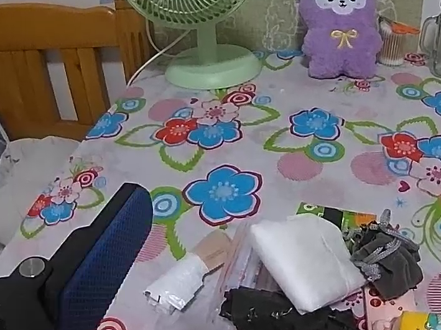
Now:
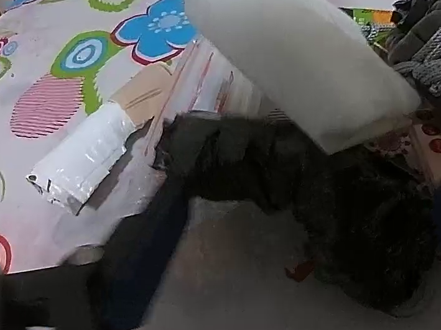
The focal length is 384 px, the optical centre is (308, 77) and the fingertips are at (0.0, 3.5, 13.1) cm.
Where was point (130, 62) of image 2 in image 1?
[198, 220]
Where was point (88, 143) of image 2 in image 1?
[181, 278]
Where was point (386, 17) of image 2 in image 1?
[361, 220]
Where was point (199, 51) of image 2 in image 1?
[246, 237]
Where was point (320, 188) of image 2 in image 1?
out of view
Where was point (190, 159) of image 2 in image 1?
[241, 315]
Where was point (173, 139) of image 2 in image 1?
[231, 306]
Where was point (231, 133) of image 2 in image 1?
[262, 308]
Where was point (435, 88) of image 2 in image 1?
[371, 278]
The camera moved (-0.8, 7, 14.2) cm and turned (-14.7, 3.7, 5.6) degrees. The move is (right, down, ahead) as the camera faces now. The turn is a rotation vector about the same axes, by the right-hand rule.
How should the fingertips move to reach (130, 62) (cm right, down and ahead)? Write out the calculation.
Same point in image 1: (198, 220)
Lens distortion: too large to triangulate
Depth by eye ~ 22.6 cm
Right of the camera ~ -11.4 cm
Down from the camera ~ -1.0 cm
From the fingertips = (right, down, depth) - fingertips = (-11.4, -1.0, 22.6) - (0.0, 3.5, 13.1) = (-11.4, -4.5, 9.5) cm
Is that point where the fingertips would close? no
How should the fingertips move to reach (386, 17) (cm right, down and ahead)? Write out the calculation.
Same point in image 1: (361, 220)
Lens distortion: too large to triangulate
Depth by eye ~ 20.6 cm
Right of the camera = (x - centre x) * depth / focal length = (386 - 308) * 20.6 / 384 = 4.2 cm
Down from the camera = (y - centre y) * depth / focal length = (17 - 77) * 20.6 / 384 = -3.2 cm
From the fingertips = (right, down, depth) - fingertips = (4.2, -3.2, 20.6) - (0.0, 3.5, 13.1) = (4.2, -6.7, 7.5) cm
Is that point where the fingertips would close? no
